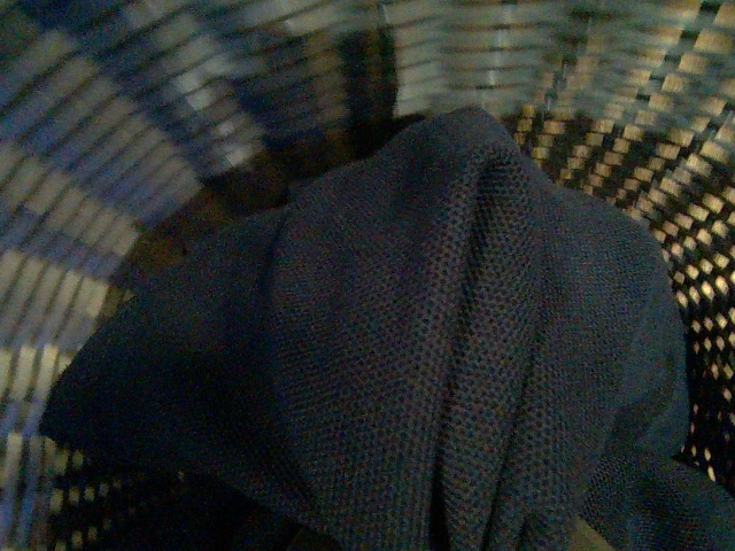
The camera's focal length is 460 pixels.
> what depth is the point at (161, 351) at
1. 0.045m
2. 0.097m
2. 0.097m
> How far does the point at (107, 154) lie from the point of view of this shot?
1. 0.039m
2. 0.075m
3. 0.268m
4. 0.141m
4. 0.141m
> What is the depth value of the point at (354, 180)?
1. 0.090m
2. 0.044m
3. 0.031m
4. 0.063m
1. 0.090m
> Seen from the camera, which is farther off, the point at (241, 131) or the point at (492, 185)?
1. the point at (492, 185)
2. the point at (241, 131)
2. the point at (241, 131)
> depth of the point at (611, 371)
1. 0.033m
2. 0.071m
2. 0.071m
